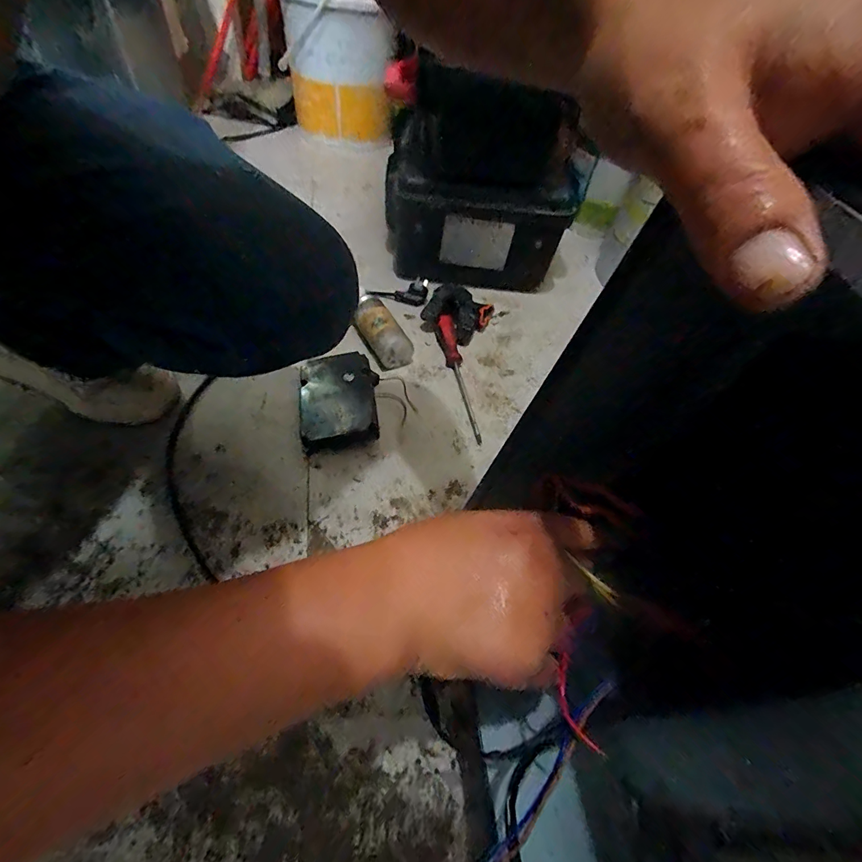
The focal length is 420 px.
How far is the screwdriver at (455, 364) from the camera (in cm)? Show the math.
Edges: (446, 314), (476, 443)
True span across the view ≈ 20.1 cm
Apparent span = √((476 − 446)² + (443 − 314)²) = 132 px
Depth = focal length × true span ÷ apparent span = 420 × 20.1 ÷ 132 = 64.0 cm
